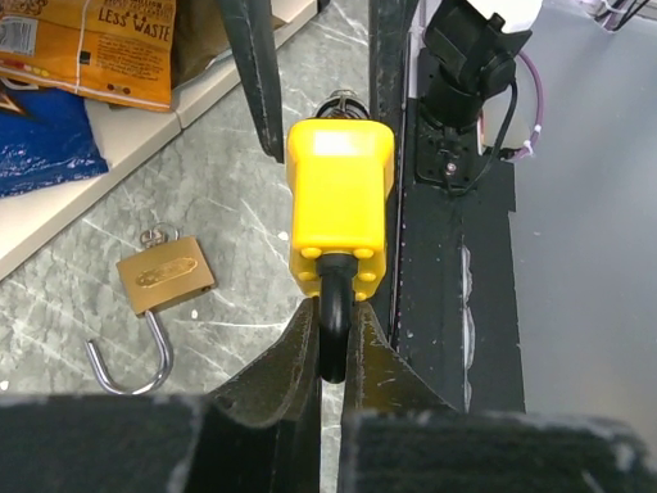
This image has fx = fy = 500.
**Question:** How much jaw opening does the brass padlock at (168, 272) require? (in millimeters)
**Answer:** 65 millimeters

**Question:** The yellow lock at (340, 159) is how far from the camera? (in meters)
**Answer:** 0.125 meters

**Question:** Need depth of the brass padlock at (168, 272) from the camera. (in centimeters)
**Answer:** 41.4 centimeters

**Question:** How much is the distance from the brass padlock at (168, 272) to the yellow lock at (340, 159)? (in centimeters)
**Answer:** 33.0 centimeters

